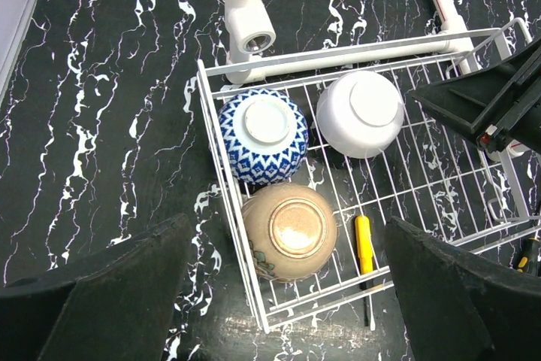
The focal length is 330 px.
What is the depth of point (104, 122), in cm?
39.9
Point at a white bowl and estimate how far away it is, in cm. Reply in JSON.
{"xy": [360, 104], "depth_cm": 36.9}
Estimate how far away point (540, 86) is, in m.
0.284
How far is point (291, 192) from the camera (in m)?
0.333
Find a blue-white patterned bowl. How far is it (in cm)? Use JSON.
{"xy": [263, 122], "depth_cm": 33.7}
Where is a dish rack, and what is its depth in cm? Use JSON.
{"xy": [433, 183], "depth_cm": 48.5}
